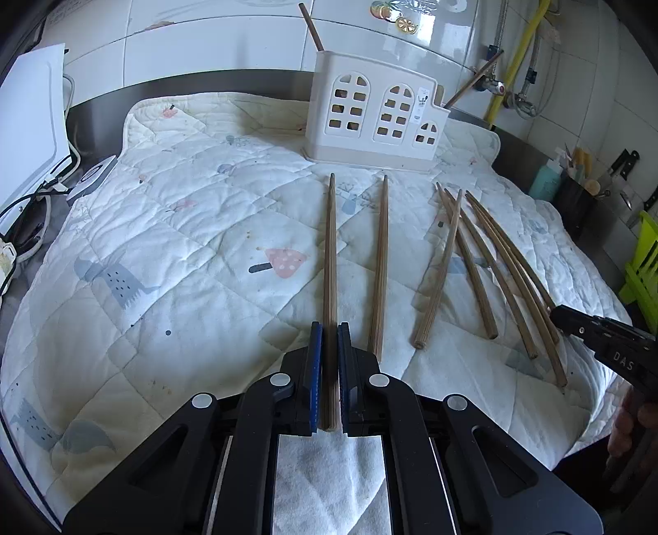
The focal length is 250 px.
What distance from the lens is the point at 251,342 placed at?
4.56 inches

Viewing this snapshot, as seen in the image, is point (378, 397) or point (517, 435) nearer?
point (378, 397)

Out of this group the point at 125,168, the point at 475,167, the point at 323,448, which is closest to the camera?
the point at 323,448

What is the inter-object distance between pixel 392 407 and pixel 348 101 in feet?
0.97

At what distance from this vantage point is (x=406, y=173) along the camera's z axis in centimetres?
31.9

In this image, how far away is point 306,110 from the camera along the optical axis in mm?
345

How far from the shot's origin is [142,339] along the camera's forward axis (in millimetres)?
100

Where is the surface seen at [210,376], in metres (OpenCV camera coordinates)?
(-0.055, 0.050, 0.098)

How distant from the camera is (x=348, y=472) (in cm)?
7.8

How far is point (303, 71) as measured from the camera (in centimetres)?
33.5

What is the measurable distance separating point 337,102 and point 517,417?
33.0 centimetres

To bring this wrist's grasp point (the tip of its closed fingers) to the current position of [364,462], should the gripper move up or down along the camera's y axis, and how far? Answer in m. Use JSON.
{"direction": "down", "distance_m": 0.047}

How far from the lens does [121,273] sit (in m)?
0.12

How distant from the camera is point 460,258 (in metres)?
0.20

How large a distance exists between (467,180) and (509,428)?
1.280 feet

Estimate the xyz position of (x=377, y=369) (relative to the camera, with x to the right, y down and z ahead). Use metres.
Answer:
(0.016, 0.036, 0.081)

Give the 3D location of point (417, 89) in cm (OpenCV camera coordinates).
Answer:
(10.6, -21.8, 24.5)

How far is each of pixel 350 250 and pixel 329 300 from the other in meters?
0.05

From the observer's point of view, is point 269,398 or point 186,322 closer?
point 269,398

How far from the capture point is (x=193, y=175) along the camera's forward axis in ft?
0.75

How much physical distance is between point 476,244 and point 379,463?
0.21 m

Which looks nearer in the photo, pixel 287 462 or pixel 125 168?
pixel 287 462

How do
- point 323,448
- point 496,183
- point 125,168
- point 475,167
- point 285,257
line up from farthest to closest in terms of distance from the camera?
point 475,167 > point 496,183 > point 125,168 > point 285,257 > point 323,448

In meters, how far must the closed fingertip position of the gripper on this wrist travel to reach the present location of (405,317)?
0.05

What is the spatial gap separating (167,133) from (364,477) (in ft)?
1.53

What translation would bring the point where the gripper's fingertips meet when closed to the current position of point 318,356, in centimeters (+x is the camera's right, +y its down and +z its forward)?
(-0.5, -0.1, -3.9)

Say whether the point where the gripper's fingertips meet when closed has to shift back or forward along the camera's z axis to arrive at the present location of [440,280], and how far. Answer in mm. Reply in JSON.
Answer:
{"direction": "forward", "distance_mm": 40}
